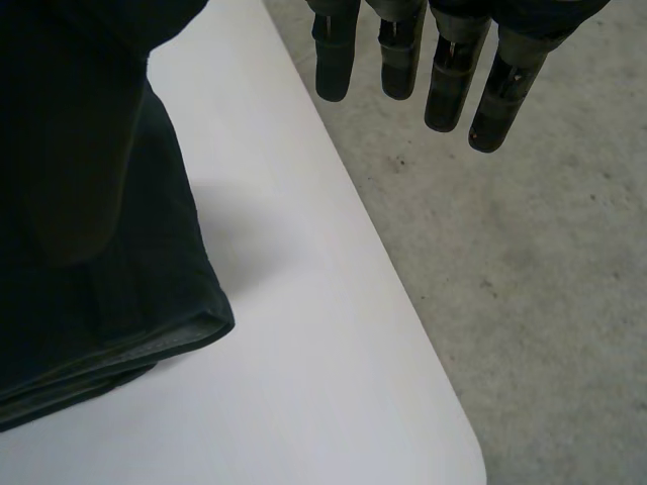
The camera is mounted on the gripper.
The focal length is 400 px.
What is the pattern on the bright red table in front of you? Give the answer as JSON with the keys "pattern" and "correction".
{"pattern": null, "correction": "The table is not red; it is plain white with no visible pattern."}
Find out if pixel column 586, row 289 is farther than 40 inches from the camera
No.
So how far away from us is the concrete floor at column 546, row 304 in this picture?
The depth of the concrete floor at column 546, row 304 is 20.2 inches.
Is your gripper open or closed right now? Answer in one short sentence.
My hand looks open, with the fingers extended.
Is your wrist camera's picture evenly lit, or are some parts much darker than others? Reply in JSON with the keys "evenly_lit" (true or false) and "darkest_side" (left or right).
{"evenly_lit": false, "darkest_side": "left"}
